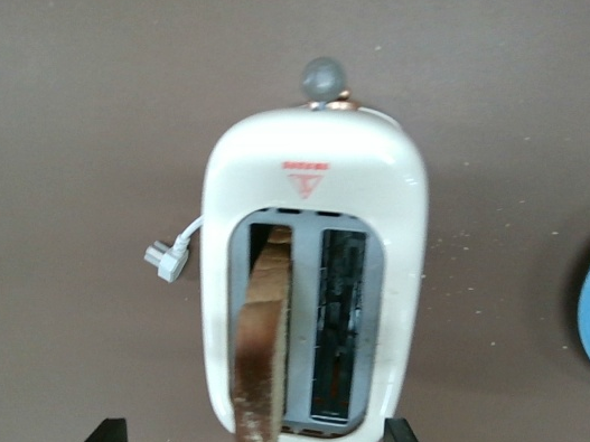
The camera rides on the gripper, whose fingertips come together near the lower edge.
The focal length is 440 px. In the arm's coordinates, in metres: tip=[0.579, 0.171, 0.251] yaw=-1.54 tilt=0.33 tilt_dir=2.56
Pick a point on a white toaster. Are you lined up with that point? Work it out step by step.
White toaster: at (316, 280)
Going straight down, the gripper lands at: (280, 362)
Error right in the image ≈ 0.010 m
Error up in the image ≈ 0.017 m
Image right, in the arm's axes = (cos(yaw), sin(yaw)) = (cos(-1.54), sin(-1.54)) = (0.031, -1.000)
Image up, in the arm's axes = (-sin(yaw), cos(yaw)) = (1.000, 0.031)
Move = error right × image right + error up × image up = 0.010 × (0.031, -1.000) + 0.017 × (1.000, 0.031) = (0.017, -0.009) m
New position = tip + move = (0.579, 0.171) + (0.017, -0.009) = (0.596, 0.162) m
Distance to move = √(0.017² + (-0.009)²) = 0.019 m
Lined up (within 0.02 m)? 0.019 < 0.02, so yes
